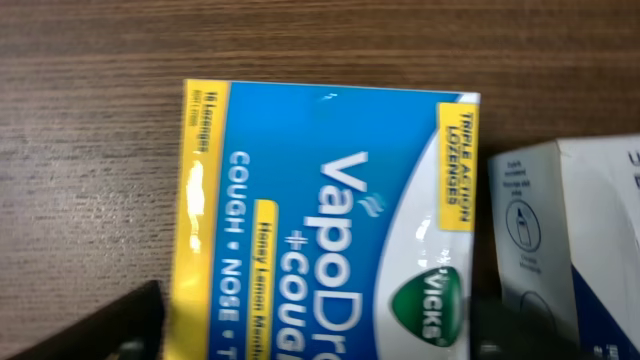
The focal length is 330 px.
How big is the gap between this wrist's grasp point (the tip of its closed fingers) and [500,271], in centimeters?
5.7

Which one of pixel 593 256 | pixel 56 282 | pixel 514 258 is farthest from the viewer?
pixel 56 282

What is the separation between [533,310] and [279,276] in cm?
6.7

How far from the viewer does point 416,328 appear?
79 millimetres

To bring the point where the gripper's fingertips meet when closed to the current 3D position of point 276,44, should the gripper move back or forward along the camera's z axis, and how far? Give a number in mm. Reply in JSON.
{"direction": "forward", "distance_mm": 24}

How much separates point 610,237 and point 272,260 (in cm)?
7.6

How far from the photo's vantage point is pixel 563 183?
0.072 meters

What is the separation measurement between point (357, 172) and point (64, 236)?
105 millimetres

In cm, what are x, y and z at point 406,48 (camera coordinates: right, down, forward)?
(3.3, -4.8, 11.9)

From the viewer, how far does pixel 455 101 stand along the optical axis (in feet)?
0.285

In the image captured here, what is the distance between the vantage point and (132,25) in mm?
119

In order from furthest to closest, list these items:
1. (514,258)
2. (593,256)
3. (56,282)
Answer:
(56,282) → (514,258) → (593,256)

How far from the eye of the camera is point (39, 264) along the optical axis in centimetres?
11.1

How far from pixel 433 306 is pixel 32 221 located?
0.133 meters

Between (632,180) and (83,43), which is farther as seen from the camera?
(83,43)

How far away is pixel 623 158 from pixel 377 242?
2.32 inches

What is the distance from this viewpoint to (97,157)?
0.376ft

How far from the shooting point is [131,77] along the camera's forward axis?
4.62 inches

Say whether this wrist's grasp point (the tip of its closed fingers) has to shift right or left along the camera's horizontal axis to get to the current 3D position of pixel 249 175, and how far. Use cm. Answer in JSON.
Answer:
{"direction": "left", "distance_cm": 1.7}

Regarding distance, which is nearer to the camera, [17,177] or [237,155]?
[237,155]

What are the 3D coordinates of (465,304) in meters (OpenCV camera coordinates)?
(0.037, 0.032, 0.081)

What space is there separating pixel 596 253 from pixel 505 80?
72 mm

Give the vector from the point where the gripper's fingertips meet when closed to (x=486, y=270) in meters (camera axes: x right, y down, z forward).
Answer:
(0.057, -0.004, 0.014)

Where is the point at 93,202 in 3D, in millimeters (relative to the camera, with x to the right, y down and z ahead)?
(-79, 8, 113)

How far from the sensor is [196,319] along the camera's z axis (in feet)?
0.263

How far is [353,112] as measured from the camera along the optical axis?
8.6 cm

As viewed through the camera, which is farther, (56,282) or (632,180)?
(56,282)
